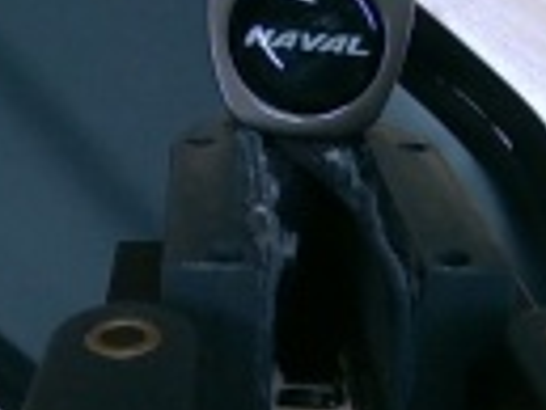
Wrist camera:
Along the depth axis, the point at 425,86 lies beyond the point at 433,390 by 199 millimeters.
The depth of the point at 69,31 is 269 millimeters.
Relative to the camera, the point at 192,369 sits at a depth of 70 millimeters.
The point at 19,200 lies at roughly 266 millimeters from the camera.
Looking through the camera, the point at 488,344 is about 79 millimeters away.
